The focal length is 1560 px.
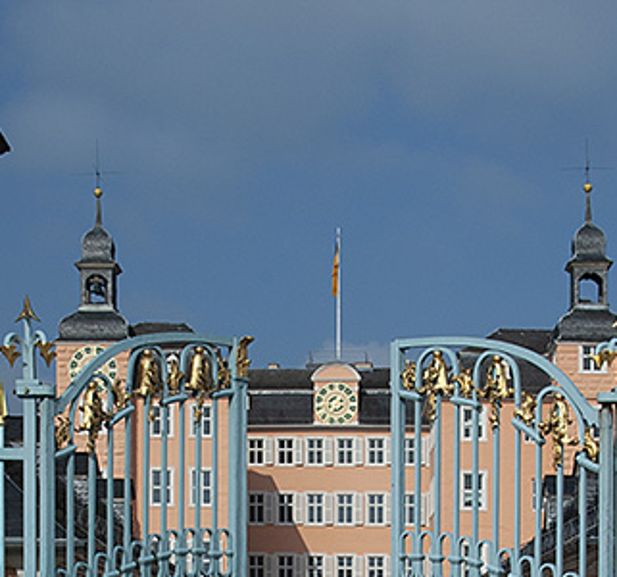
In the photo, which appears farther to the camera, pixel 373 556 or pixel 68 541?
pixel 373 556

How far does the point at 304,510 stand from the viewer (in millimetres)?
57283

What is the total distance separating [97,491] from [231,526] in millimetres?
887

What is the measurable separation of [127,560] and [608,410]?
110 inches

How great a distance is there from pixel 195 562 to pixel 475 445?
1804 millimetres

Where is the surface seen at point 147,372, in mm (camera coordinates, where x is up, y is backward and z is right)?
(-477, -8892, -919)

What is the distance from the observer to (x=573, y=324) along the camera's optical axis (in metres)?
49.6

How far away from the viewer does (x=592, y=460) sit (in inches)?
332

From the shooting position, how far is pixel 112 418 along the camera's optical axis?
870 centimetres

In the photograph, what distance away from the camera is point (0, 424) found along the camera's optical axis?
8.20m

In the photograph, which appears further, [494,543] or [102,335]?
[102,335]

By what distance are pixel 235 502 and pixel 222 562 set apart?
2.72 feet

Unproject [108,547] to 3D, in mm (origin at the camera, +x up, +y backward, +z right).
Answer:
(-1450, -8712, -1122)

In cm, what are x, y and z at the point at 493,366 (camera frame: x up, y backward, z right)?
(-43, -869, 103)

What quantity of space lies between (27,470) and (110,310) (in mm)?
45103

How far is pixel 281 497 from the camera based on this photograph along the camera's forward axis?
57355 millimetres

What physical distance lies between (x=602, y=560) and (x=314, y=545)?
4999 centimetres

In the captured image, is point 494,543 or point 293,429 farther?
point 293,429

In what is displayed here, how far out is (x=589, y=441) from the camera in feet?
27.4

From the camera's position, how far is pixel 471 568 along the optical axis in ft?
27.9

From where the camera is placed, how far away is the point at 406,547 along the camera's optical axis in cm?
873
